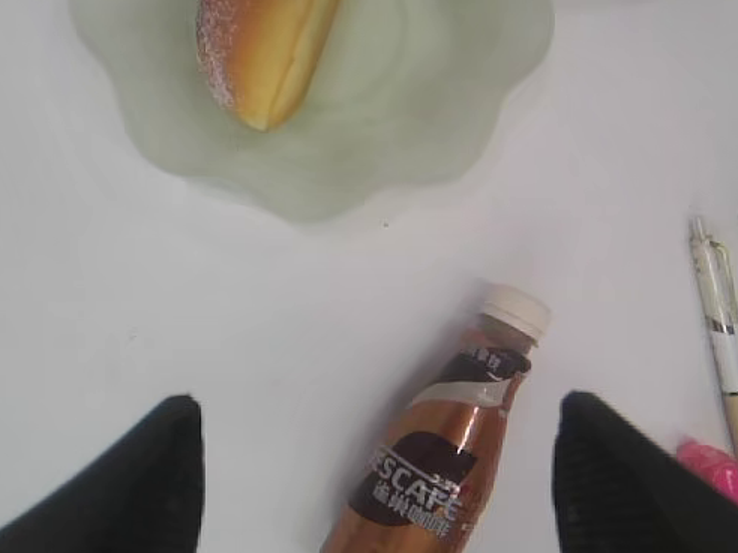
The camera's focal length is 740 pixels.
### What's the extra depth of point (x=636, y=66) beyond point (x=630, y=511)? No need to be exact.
31 cm

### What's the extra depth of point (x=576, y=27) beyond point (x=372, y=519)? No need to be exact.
6 cm

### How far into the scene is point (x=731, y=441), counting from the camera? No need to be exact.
40 cm

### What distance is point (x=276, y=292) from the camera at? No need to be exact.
38 cm

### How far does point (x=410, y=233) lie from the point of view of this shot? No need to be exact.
39 cm

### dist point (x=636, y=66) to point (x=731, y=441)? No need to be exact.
21 cm

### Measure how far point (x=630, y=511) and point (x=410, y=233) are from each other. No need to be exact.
30 cm

